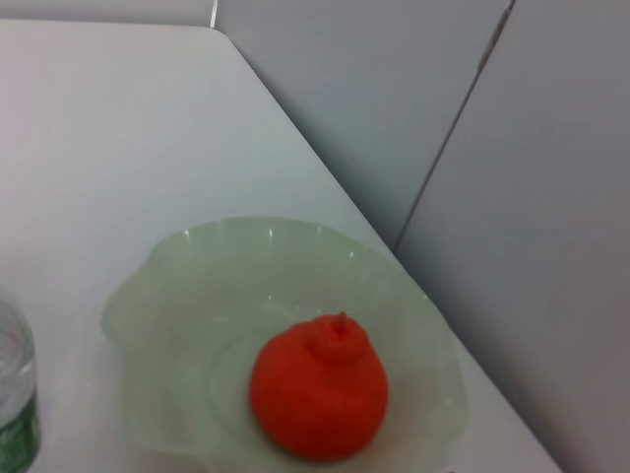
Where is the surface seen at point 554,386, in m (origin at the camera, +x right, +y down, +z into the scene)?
(0.173, 0.110, 0.445)

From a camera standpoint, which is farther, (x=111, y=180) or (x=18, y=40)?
(x=18, y=40)

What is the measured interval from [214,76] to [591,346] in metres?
0.481

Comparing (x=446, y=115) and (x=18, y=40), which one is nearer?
(x=446, y=115)

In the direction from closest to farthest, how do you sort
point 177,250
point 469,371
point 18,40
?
point 177,250, point 469,371, point 18,40

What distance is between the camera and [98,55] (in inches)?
25.26

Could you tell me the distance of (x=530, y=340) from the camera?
0.458 metres

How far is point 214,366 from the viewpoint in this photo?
15.14 inches

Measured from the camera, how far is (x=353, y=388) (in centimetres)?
34.5

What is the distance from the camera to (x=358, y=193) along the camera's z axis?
60.6 cm

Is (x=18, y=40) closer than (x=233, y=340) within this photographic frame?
No

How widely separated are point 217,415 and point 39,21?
1.703 ft

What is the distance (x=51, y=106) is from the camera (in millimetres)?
555

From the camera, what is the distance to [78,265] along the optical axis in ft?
1.404

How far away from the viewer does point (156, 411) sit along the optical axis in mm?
362

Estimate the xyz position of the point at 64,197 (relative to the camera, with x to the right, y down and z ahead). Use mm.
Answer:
(-203, -32, 474)

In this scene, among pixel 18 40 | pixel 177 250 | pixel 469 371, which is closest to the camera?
pixel 177 250

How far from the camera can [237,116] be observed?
24.86 inches

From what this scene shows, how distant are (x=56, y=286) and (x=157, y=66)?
33.4cm

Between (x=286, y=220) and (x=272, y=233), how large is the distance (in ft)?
0.061

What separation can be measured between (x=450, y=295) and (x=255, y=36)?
39.1 cm

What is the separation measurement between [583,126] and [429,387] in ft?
0.650

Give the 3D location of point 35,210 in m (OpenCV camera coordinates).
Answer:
(-0.216, -0.021, 0.455)
